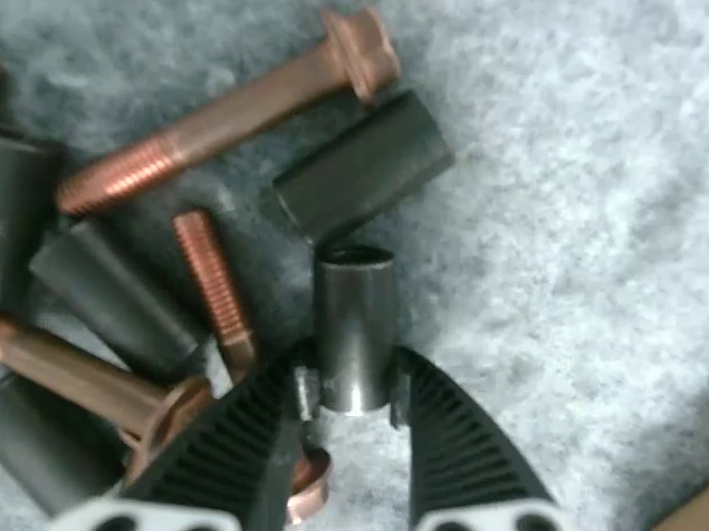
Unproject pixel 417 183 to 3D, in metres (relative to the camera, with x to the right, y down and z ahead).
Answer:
(0.013, -0.017, 0.104)

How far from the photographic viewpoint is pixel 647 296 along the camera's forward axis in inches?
4.61

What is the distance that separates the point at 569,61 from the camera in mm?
102

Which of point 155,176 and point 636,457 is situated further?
point 636,457

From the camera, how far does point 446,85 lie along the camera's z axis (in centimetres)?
10.3

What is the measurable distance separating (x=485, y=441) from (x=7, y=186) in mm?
102

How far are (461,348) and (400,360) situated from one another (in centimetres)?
1.8

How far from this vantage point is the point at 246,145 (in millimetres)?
107

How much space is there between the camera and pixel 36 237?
107 mm

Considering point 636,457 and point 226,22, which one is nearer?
point 226,22

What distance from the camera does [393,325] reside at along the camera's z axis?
0.11 meters

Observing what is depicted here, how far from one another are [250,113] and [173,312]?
0.04 m

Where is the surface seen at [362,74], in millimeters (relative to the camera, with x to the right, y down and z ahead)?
(2, -38, 99)

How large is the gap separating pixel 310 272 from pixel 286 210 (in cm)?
1.9

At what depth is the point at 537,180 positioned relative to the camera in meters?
0.11

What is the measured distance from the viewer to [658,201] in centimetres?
11.1

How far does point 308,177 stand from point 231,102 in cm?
2.2

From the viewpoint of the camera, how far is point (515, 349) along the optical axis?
0.12 m

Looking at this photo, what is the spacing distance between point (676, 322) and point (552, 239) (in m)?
0.04

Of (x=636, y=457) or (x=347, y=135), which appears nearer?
(x=347, y=135)

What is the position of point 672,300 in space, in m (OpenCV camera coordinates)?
(0.075, 0.008, 0.117)
